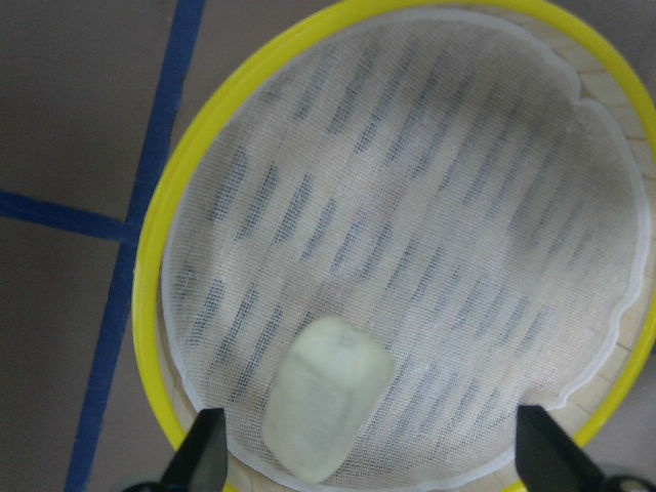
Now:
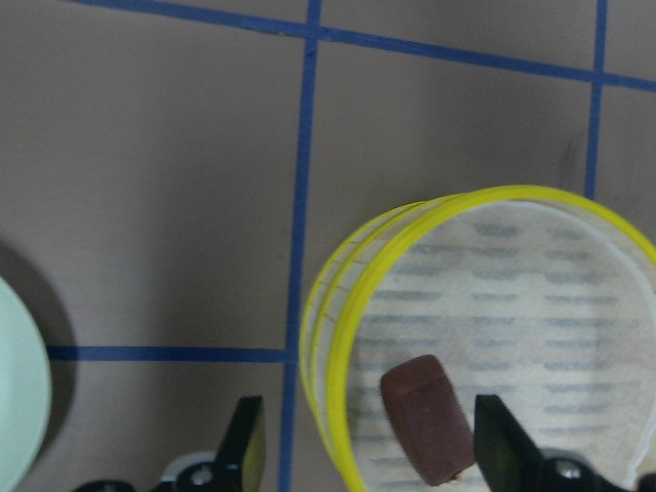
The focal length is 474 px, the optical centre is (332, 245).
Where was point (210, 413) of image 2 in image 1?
out of view
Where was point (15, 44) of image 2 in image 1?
out of view
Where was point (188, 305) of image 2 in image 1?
out of view
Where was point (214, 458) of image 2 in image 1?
on the gripper
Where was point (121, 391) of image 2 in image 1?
out of view
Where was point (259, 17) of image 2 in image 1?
out of view
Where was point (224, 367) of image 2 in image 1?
out of view
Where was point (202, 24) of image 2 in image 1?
out of view
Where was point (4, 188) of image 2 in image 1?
out of view
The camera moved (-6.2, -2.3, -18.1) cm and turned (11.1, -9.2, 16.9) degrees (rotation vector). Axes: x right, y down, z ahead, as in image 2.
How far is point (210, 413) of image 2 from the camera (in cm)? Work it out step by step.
Same point in image 1: out of view, so can't triangulate
Depth ≈ 37.2 cm
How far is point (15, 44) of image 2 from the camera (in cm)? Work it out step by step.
Same point in image 1: out of view, so can't triangulate
Depth ≈ 34.7 cm
